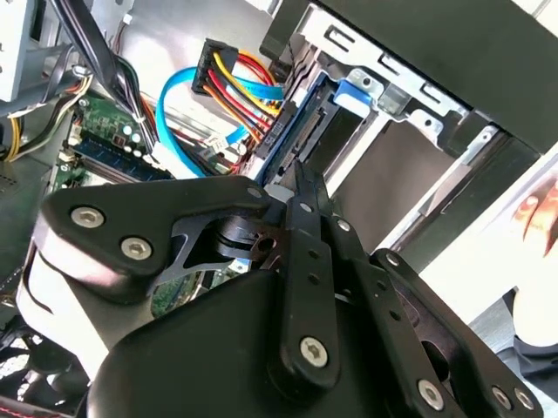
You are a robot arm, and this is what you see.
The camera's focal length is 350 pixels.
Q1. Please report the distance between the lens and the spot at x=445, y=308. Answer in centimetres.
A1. 10.4 centimetres

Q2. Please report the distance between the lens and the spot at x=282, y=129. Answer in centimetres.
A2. 13.9 centimetres

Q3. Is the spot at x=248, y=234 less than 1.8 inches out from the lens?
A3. No

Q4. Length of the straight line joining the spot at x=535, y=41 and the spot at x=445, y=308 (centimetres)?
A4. 10.9 centimetres

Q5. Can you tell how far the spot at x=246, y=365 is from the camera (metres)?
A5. 0.063 metres

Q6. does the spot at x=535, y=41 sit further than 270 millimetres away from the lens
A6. No

